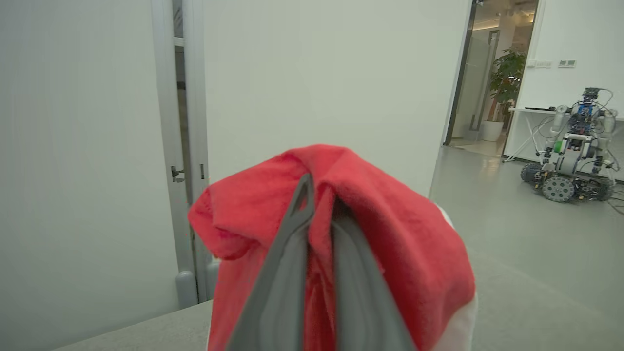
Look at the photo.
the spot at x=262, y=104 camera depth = 56.8 centimetres.
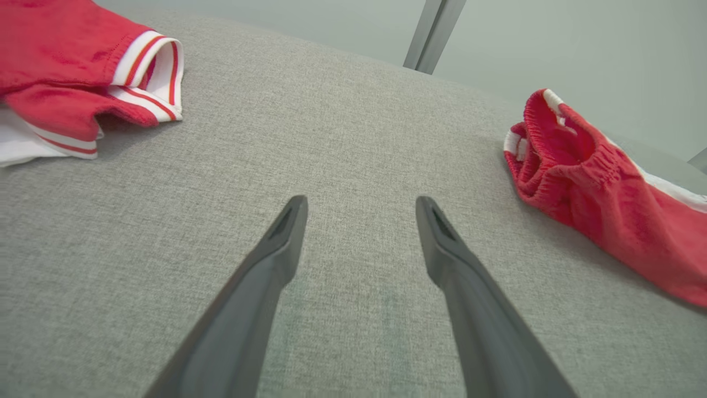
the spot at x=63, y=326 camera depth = 10.4 centimetres.
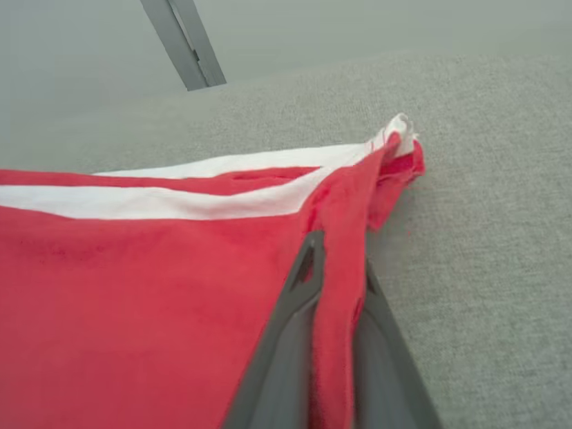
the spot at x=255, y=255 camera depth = 14.8 centimetres.
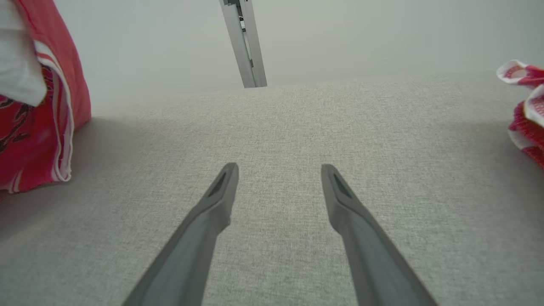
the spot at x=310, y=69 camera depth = 60.9 centimetres.
